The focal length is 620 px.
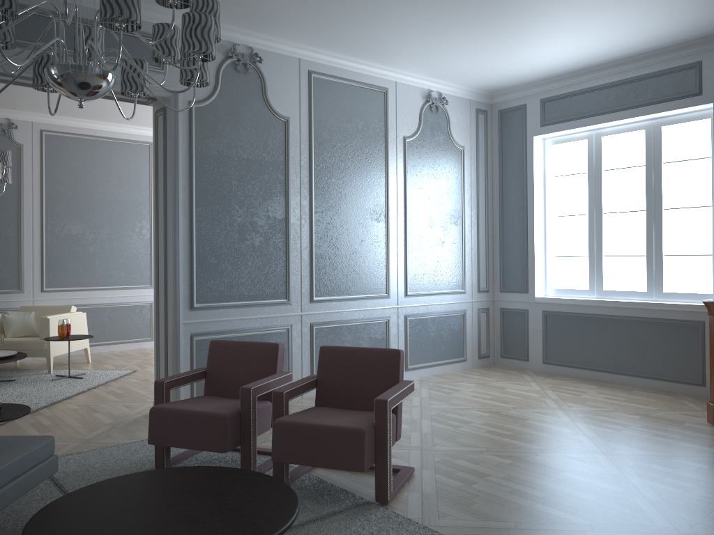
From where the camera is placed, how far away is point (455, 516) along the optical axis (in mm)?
2586

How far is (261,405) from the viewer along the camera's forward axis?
3.20 metres

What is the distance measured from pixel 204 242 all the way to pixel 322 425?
204 cm

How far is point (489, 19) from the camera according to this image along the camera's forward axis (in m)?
4.31

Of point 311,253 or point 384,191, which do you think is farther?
point 384,191

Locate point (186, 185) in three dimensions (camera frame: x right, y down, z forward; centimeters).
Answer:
(-117, -49, 423)

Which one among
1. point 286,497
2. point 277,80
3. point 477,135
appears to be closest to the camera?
point 286,497

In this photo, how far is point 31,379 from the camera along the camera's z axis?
18.5 ft

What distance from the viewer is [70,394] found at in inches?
196

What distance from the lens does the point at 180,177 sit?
4.19 meters

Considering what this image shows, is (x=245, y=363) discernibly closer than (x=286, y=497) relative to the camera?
No

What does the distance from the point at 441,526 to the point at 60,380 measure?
433 centimetres

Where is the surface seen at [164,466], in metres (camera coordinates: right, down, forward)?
(-0.98, 1.07, 3.16)

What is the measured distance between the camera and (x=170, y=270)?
4.18 meters

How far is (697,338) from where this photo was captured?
4.80 m

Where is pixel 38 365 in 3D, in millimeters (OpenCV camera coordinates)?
(-3343, 1140, 6479)

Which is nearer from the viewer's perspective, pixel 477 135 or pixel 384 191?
pixel 384 191

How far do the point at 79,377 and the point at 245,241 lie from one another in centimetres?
239

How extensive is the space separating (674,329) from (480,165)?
2.36 metres

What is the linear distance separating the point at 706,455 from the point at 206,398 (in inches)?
107

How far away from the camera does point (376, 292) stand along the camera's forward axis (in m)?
5.31

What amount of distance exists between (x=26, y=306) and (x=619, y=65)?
6.28 m

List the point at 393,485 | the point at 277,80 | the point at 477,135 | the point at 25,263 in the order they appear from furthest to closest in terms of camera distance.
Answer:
the point at 25,263
the point at 477,135
the point at 277,80
the point at 393,485
